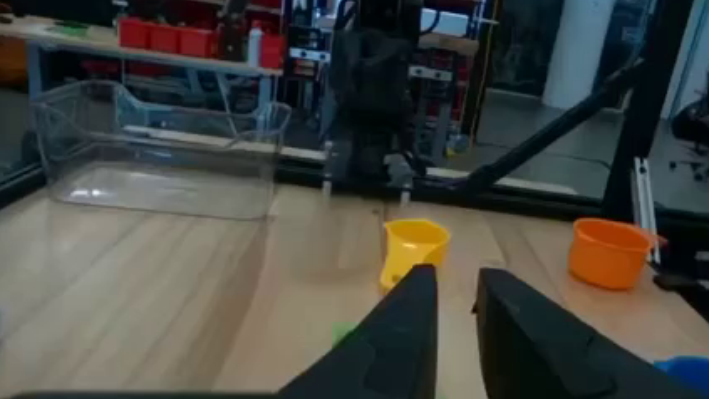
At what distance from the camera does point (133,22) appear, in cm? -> 306.3 centimetres
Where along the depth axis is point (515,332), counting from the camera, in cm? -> 7.7 centimetres
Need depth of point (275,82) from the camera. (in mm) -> 3281 millimetres
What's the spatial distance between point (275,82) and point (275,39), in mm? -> 300 millimetres
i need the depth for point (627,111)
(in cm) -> 72.7 centimetres
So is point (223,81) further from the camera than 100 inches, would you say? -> Yep
